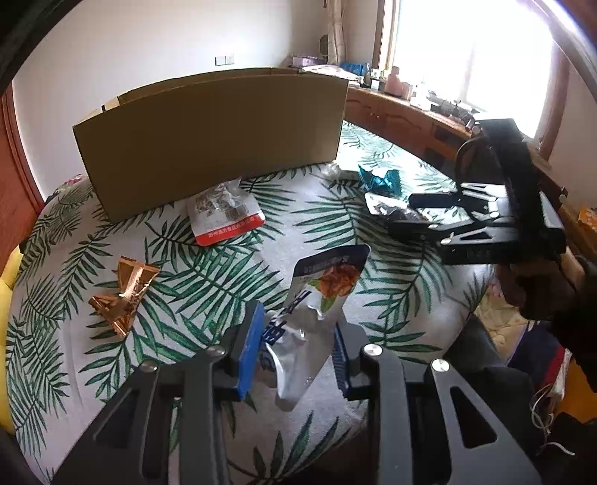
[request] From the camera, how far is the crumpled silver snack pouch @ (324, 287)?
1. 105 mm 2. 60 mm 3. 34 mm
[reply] 1
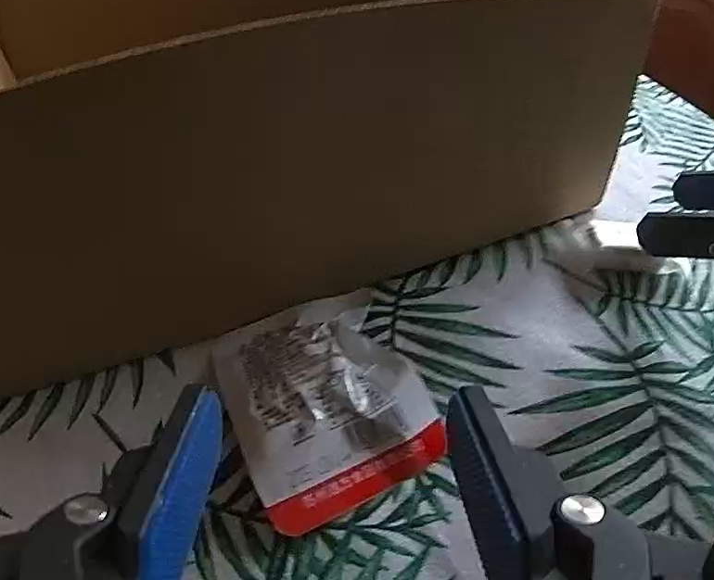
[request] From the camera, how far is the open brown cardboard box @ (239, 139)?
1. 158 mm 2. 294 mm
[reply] 1
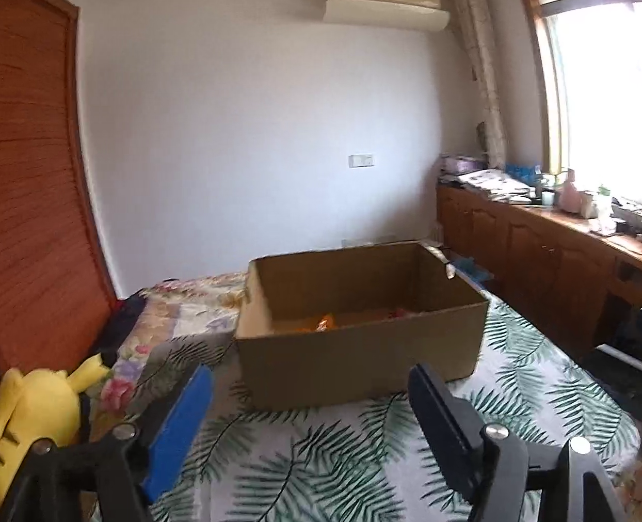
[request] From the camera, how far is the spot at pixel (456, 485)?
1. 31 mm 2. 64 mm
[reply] 2
